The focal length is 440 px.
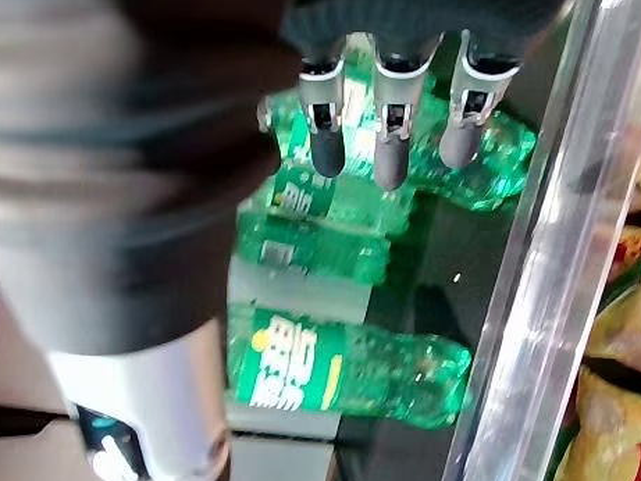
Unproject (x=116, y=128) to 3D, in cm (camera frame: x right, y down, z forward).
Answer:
(-2.2, -1.2, 4.8)

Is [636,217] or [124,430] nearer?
[124,430]

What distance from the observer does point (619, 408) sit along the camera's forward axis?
45.3cm

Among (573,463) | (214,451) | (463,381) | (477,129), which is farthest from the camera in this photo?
(573,463)

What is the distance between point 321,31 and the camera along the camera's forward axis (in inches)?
3.50

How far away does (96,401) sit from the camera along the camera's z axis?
65mm

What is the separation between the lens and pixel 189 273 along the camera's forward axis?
0.202ft

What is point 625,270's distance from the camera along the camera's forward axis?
0.457 meters

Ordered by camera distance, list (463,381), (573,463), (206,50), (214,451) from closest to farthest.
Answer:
(206,50) < (214,451) < (463,381) < (573,463)

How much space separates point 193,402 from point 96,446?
1.7 centimetres

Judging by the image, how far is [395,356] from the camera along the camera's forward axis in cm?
30.3

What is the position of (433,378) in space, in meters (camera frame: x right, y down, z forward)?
(0.079, 0.097, 0.299)

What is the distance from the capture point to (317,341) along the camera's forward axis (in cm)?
29.6

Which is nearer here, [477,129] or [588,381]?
[477,129]

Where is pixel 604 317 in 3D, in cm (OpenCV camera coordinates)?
(29.6, 8.1, 45.1)

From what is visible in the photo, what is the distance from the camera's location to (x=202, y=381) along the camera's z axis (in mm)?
70

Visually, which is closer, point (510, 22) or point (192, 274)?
point (192, 274)

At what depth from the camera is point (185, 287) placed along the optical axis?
0.203ft

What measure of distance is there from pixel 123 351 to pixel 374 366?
10.09 inches

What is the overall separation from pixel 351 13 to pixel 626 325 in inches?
18.80

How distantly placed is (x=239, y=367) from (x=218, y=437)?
0.213 meters

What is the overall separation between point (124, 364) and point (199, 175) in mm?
30

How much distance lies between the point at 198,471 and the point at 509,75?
0.131m
